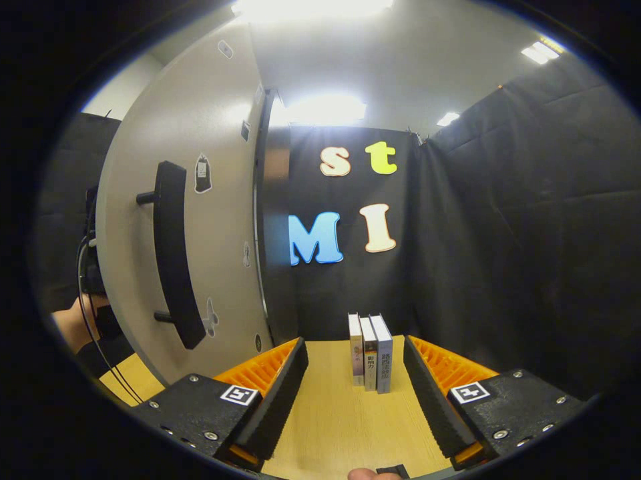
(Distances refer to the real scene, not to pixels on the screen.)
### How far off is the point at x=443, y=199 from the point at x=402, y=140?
0.588 m

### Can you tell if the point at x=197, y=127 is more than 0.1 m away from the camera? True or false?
true

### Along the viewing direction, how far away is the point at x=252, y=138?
0.366 m

